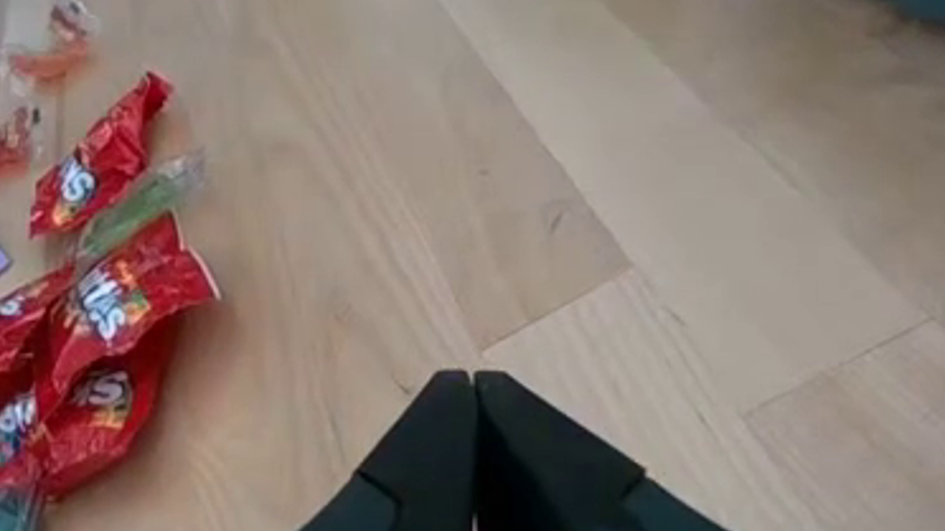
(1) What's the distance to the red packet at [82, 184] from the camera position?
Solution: approx. 13.9 in
